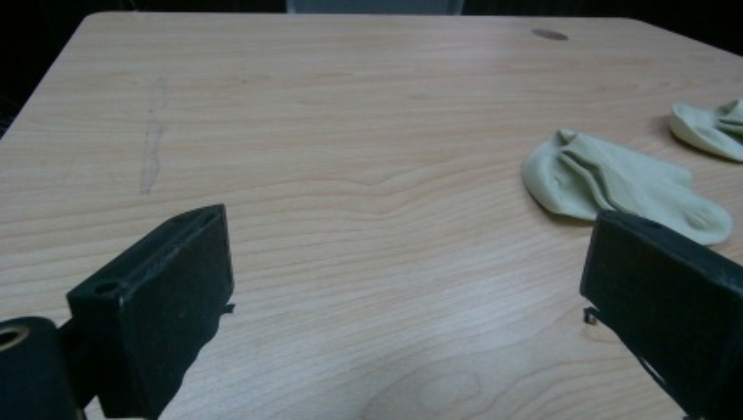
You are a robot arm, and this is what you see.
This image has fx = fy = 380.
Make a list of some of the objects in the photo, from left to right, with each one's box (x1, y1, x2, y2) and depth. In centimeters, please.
1. light green cloth: [522, 130, 732, 245], 22.4 cm
2. light green cloth: [669, 100, 743, 161], 30.8 cm

